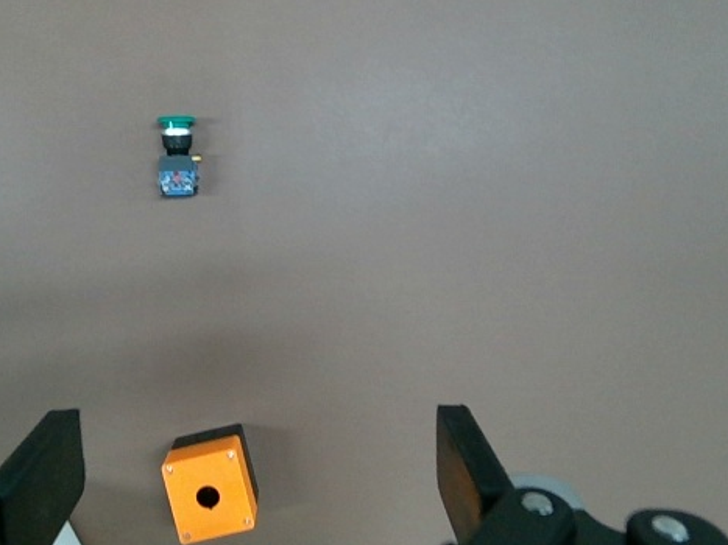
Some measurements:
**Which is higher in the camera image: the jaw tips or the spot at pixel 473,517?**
the jaw tips

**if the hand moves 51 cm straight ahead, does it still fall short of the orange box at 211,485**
no

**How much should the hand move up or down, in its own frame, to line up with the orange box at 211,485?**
down 24.8 cm

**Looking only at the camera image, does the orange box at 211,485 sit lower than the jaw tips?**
yes

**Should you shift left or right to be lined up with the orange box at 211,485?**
left

